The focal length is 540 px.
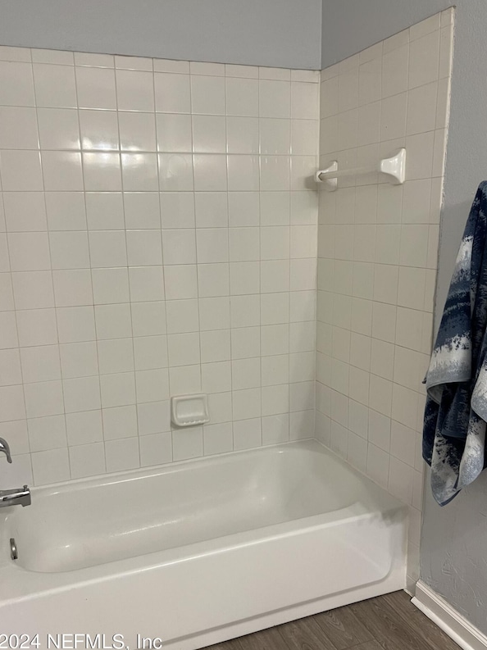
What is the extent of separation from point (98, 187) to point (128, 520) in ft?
4.46

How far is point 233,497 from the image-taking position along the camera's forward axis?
7.97ft

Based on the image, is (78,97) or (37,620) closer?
(37,620)

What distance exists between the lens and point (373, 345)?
2.12 metres

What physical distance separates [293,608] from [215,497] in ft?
2.05

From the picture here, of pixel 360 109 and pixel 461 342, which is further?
pixel 360 109

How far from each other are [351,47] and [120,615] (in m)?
2.17

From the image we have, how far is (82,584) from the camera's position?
163cm

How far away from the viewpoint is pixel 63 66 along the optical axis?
1.97 metres

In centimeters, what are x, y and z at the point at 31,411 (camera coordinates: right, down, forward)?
(-84, 34, 215)

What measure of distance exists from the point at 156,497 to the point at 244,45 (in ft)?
6.25

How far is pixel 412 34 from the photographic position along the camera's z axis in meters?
1.77

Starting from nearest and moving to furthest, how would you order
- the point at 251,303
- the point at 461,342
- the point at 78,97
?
the point at 461,342, the point at 78,97, the point at 251,303

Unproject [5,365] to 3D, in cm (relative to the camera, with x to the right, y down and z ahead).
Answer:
(-92, 15, 208)

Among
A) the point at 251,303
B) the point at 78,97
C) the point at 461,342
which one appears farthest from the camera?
the point at 251,303

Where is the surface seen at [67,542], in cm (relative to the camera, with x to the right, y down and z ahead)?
(-70, 86, 215)

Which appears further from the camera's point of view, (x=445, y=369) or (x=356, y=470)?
(x=356, y=470)

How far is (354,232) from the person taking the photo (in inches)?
85.8

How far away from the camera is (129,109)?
2070 mm

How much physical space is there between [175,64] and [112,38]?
0.80 feet

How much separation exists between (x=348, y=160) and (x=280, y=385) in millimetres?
1038

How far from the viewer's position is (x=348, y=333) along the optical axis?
227cm

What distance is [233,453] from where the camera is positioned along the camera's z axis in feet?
8.12
